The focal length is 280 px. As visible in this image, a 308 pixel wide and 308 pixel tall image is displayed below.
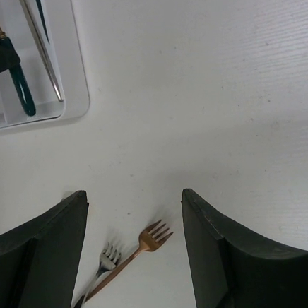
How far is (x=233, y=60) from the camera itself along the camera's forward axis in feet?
0.82

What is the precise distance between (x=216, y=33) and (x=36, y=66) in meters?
0.22

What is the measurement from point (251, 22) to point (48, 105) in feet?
0.79

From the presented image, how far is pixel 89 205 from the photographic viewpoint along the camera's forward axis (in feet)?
1.16

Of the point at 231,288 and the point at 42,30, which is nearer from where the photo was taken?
the point at 231,288

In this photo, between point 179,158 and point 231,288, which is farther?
point 179,158

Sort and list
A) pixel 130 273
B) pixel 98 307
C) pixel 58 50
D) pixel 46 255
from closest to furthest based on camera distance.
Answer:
1. pixel 46 255
2. pixel 58 50
3. pixel 130 273
4. pixel 98 307

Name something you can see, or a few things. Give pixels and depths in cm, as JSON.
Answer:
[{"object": "silver fork", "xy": [107, 258], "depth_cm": 35.4}, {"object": "copper fork", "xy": [146, 242], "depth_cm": 32.2}]

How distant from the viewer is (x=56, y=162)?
361 millimetres

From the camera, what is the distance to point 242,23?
0.24 metres

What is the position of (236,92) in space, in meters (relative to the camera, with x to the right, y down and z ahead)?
(0.075, -0.056, 0.255)

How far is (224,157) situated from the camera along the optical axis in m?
0.27

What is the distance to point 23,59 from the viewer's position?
1.118 feet

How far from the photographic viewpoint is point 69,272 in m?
0.11

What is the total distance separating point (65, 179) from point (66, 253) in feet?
0.88

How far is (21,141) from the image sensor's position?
379 millimetres

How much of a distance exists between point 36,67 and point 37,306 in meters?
0.32

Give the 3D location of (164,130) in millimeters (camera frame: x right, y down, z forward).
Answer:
(10, -24, 291)
